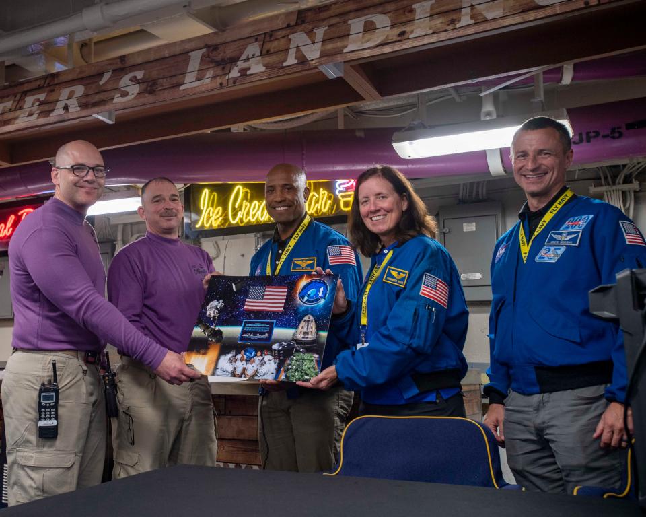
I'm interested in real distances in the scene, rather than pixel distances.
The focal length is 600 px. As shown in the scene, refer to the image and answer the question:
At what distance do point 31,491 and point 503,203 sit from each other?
5.12 metres

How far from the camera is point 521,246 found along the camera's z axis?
7.54ft

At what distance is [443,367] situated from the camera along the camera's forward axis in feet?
7.21

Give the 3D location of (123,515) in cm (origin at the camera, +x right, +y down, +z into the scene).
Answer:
(-36, 47, 109)

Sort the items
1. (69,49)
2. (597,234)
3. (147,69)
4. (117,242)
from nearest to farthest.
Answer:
1. (597,234)
2. (147,69)
3. (69,49)
4. (117,242)

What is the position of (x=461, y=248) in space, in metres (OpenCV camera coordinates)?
(1.43, -0.11, 6.23)

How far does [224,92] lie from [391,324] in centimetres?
186

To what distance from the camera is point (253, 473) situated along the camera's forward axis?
4.69 feet

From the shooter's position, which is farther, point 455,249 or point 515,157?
point 455,249

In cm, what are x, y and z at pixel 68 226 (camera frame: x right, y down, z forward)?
(-115, -14, 271)

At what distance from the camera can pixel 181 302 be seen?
292 cm

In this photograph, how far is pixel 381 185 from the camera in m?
2.46

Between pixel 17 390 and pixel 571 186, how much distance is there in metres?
5.38

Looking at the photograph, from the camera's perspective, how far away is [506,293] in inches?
89.7

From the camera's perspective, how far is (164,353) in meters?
2.61

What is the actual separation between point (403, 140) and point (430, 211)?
82.8 inches

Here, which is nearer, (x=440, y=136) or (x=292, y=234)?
(x=292, y=234)

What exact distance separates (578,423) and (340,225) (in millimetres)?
4932

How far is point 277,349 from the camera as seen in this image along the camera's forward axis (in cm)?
247

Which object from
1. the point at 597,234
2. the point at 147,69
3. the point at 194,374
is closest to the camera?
the point at 597,234

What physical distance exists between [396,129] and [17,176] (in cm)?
346

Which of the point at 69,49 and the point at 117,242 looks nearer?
the point at 69,49

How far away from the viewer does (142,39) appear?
4906 mm
